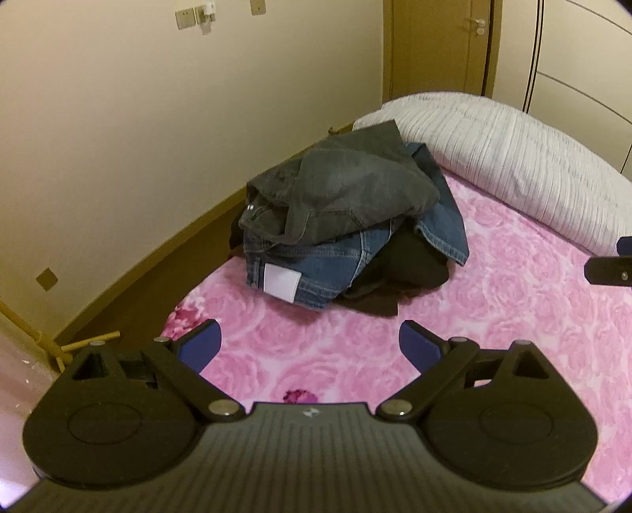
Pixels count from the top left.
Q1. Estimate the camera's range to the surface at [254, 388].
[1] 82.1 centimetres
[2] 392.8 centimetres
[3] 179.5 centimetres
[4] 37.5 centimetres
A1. 4

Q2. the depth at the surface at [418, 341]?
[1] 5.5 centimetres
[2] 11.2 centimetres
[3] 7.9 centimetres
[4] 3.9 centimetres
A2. 2

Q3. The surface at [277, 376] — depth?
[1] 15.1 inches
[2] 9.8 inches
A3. 1

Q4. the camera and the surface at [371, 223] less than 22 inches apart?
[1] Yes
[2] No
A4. 1

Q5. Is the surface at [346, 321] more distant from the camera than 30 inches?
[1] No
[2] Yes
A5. 1

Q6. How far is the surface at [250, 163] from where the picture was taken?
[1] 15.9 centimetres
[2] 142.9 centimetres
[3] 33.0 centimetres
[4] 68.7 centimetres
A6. 2

